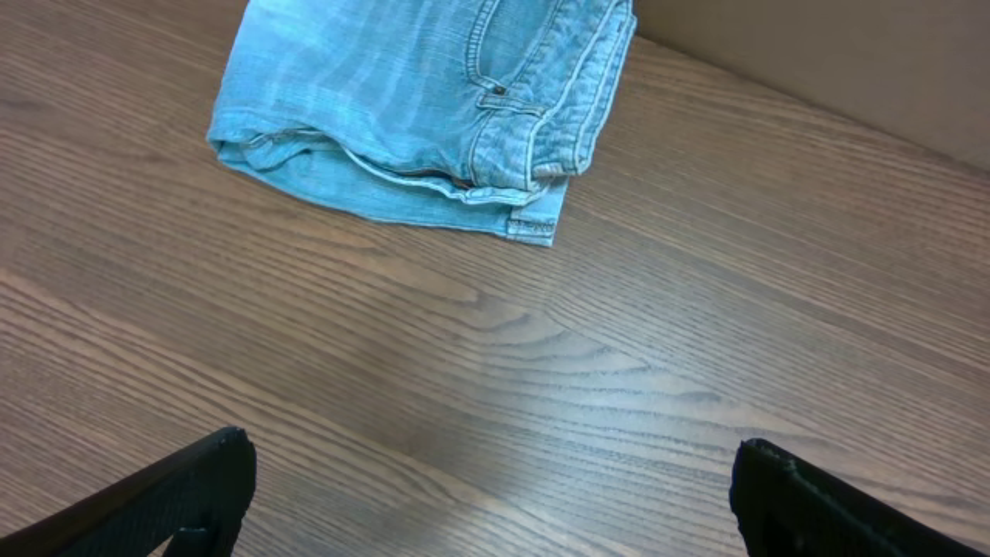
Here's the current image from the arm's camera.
In camera coordinates, the jeans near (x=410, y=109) have a depth of 0.34 m.
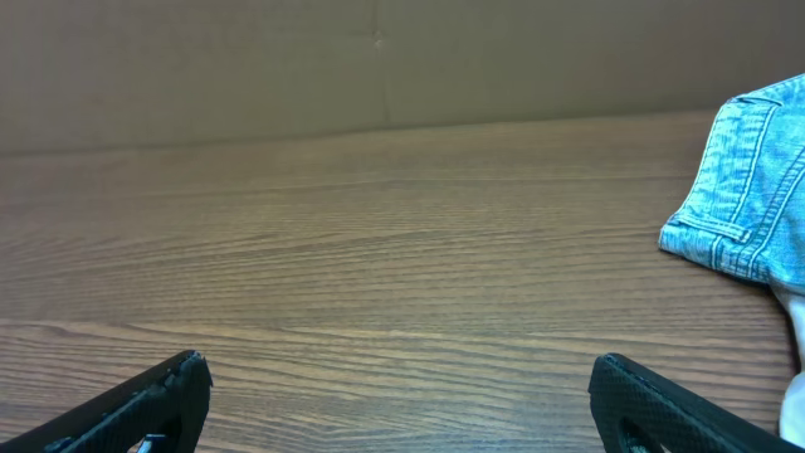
In camera coordinates, the jeans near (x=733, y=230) have a depth of 0.29 m.
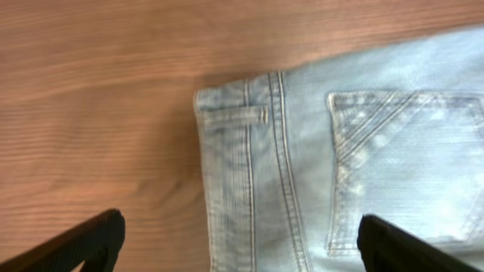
In camera coordinates, the jeans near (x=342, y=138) have a depth of 0.21 m.
